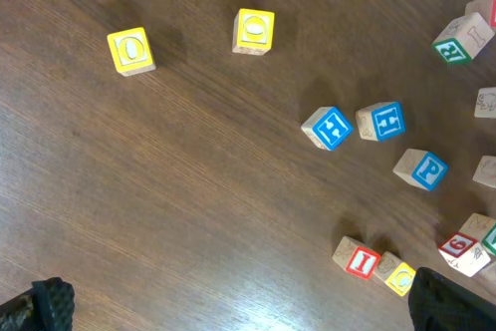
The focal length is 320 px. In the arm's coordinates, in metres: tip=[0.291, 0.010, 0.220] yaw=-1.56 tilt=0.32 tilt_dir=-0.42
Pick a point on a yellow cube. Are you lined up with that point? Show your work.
Yellow cube: pixel (254, 23)
Spot straight below the gripper: (198, 174)
Offset right in the image ≈ 0.046 m
Offset up in the image ≈ 0.134 m
Image right, in the arm's axes = (cos(yaw), sin(yaw)) = (cos(-1.56), sin(-1.56)) = (0.011, -1.000)
Image up, in the arm's axes = (-sin(yaw), cos(yaw)) = (1.000, 0.011)
Move = offset right × image right + offset up × image up = 0.046 × (0.011, -1.000) + 0.134 × (1.000, 0.011) = (0.135, -0.045) m
New position = tip + move = (0.291, 0.010) + (0.135, -0.045) = (0.426, -0.035) m
Length of the move = √(0.135² + (-0.045)²) = 0.142 m
Lined up (within 0.02 m)? 0.142 ≥ 0.02, so no
